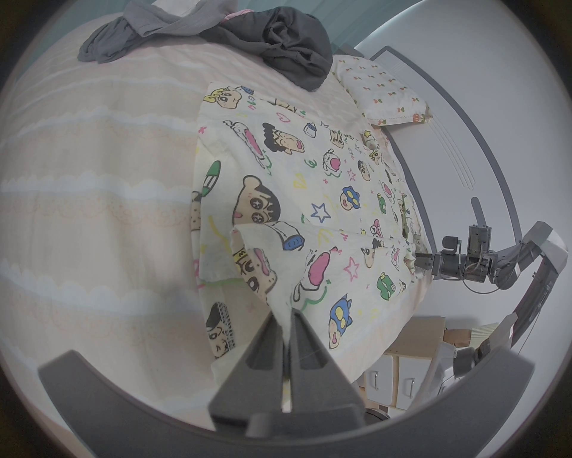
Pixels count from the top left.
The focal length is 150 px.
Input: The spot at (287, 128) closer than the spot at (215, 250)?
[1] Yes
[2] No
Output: [2]
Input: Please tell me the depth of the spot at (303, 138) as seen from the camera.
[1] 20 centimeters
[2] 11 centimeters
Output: [1]
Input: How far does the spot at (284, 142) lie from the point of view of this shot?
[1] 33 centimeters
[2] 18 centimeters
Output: [2]
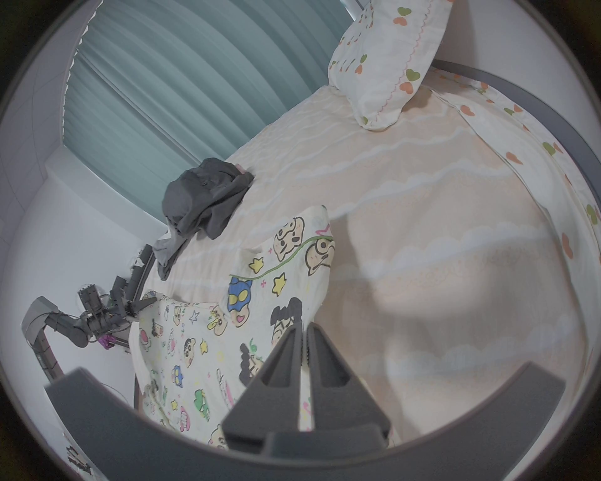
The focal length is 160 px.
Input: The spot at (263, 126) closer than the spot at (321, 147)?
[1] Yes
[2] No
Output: [2]
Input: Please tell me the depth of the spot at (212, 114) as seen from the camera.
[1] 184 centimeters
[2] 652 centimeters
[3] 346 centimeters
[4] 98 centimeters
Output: [4]
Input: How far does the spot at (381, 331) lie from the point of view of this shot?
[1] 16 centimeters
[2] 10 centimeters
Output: [2]
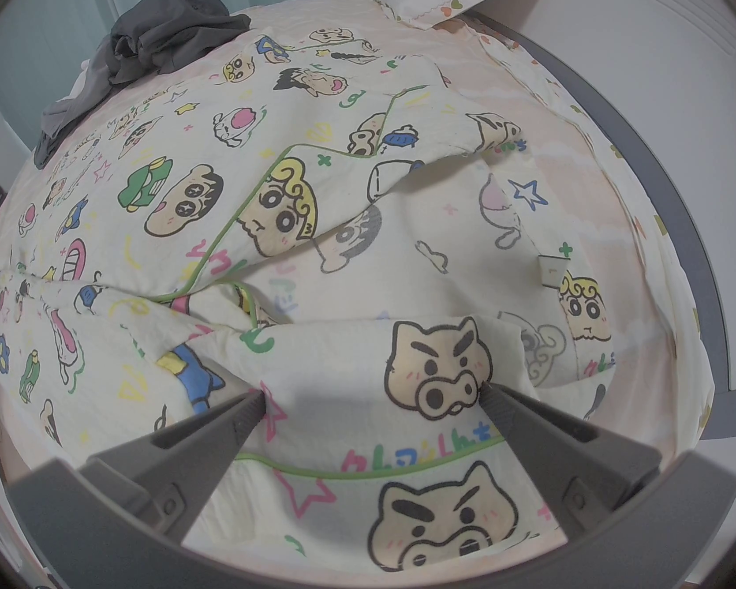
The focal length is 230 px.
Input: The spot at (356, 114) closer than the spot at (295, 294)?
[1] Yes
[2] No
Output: [2]
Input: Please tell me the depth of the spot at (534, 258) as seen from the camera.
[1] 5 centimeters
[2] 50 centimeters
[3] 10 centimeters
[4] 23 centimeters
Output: [3]
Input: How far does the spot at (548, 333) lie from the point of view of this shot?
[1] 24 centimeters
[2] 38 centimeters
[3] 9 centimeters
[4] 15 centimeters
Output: [3]
